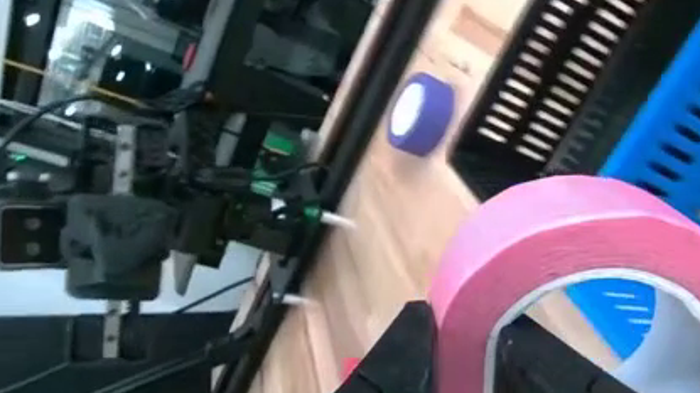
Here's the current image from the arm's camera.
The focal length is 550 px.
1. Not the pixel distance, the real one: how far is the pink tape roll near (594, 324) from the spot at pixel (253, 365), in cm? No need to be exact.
57 centimeters
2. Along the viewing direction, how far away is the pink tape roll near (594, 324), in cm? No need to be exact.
16 centimeters
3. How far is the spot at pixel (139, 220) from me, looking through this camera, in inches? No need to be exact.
15 inches
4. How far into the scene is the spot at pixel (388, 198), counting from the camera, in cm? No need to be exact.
47 centimeters
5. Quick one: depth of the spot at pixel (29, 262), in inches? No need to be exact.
16 inches
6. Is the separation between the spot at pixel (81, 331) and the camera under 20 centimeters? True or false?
false
